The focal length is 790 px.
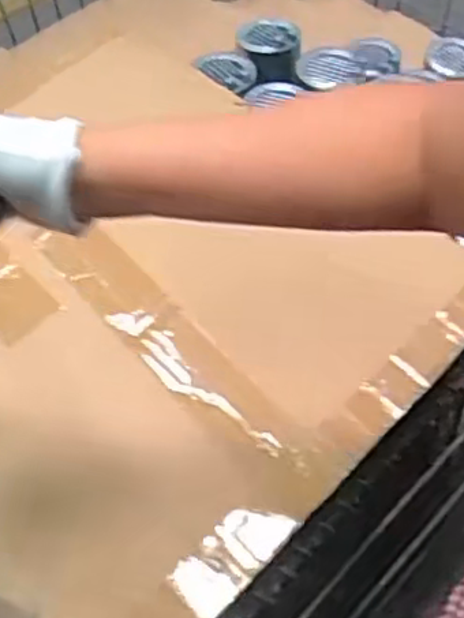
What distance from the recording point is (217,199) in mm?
437

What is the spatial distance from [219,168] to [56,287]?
1.191ft

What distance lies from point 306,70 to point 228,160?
58.2 centimetres

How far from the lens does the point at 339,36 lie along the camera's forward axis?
1.397 meters

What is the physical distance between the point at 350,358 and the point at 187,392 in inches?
5.79

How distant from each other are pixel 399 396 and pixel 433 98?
351mm

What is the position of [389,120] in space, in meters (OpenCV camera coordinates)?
(0.083, -0.098, 0.405)

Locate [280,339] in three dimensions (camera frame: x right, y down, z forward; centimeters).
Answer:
(4.3, 2.4, 72.2)

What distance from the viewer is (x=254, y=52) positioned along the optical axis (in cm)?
99.1

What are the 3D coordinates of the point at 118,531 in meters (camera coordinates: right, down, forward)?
(-0.086, 0.164, 0.640)

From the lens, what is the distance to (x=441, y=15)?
1.704 m

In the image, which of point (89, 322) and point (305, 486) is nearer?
point (305, 486)

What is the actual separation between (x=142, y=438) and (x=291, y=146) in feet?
1.130

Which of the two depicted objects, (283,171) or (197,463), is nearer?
(283,171)

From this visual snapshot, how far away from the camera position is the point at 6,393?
711 millimetres

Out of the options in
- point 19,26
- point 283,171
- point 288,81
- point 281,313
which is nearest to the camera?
point 283,171

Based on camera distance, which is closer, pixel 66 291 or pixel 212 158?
pixel 212 158

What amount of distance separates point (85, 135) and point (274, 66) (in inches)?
24.14

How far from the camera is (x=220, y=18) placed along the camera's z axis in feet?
4.530

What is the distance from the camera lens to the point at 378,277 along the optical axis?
28.43 inches

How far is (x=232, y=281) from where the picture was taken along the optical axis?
718 millimetres

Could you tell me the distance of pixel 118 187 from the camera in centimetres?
43.1

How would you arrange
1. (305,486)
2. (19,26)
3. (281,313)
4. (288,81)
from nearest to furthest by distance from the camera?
(305,486)
(281,313)
(288,81)
(19,26)
